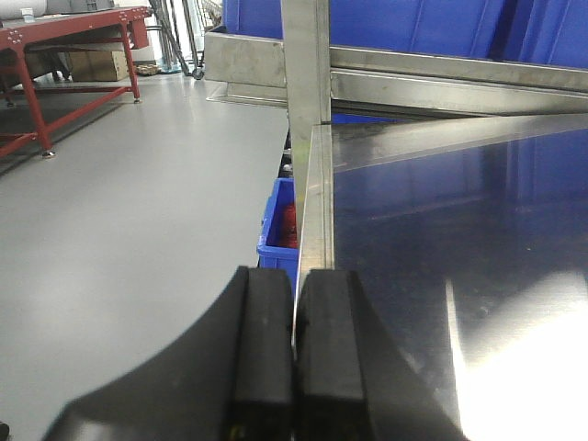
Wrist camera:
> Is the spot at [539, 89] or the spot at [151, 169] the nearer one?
the spot at [539, 89]
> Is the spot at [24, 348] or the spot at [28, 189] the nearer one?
the spot at [24, 348]
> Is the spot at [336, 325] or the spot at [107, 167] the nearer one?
the spot at [336, 325]
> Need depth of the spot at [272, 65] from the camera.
0.67 m
